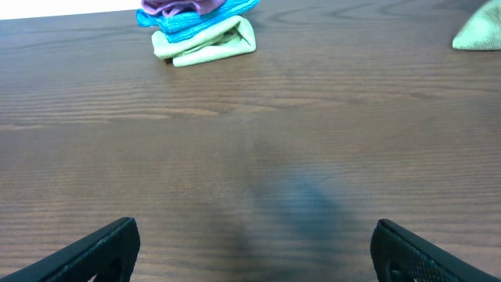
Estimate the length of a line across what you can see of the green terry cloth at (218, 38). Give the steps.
Physical span ≈ 14.9 cm
Endpoints: (154, 51), (253, 32)
Span in the image = √((253 − 154)² + (51 − 32)²) = 101 px
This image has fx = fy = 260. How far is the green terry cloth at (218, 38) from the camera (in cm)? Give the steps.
Depth = focal length × physical span / span in the image = 260 × 14.9 / 101 = 38.4 cm
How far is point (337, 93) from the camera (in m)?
0.326
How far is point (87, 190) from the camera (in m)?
0.256
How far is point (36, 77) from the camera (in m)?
0.399
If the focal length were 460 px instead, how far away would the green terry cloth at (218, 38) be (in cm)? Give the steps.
Depth = focal length × physical span / span in the image = 460 × 14.9 / 101 = 67.9 cm
